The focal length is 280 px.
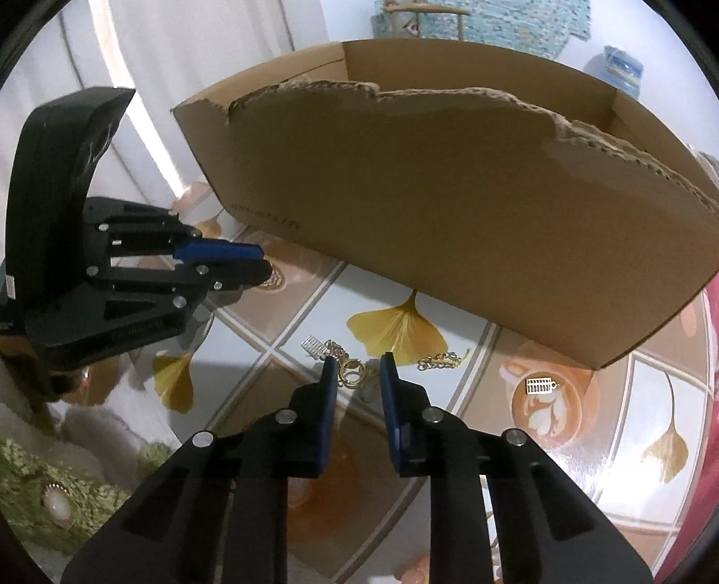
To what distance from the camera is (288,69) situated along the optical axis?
7.32 inches

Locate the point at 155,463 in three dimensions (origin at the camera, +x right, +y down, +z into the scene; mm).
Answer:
(-123, 102, 112)

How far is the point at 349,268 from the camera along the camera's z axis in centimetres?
16.9

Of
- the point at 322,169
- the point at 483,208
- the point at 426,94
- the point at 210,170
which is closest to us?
the point at 426,94

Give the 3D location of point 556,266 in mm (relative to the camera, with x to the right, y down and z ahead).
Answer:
(75, -11, 83)

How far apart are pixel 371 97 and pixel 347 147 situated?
0.026 meters

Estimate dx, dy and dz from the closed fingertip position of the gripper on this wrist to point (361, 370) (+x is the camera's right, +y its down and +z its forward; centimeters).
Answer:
(0.1, 0.0, 0.4)

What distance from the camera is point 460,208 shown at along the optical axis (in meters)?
0.091

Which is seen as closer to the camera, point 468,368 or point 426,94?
point 426,94

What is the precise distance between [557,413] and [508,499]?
0.087m

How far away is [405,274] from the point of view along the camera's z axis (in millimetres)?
147

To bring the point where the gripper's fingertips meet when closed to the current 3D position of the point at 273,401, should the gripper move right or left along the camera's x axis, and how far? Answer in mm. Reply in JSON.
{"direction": "left", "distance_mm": 44}

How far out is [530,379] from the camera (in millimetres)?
114

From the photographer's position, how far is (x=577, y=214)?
0.063 m

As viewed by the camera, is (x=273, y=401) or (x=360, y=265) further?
(x=360, y=265)

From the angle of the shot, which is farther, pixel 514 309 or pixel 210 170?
pixel 210 170

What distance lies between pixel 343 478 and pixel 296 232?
0.475ft

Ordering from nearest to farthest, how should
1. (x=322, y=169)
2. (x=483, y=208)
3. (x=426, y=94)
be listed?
(x=426, y=94) → (x=483, y=208) → (x=322, y=169)

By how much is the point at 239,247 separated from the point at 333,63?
0.792 feet

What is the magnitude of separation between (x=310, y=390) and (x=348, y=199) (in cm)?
8.3

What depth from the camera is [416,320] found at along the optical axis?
14.4cm

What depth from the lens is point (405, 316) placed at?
5.73 inches

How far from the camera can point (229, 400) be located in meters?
0.132

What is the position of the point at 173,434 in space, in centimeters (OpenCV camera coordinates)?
(-10.9, 8.1, 12.2)

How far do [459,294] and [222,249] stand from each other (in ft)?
0.451

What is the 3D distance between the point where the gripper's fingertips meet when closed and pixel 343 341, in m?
0.021

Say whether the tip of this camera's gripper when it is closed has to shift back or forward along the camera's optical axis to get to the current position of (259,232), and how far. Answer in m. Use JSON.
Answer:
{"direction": "forward", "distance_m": 0.073}
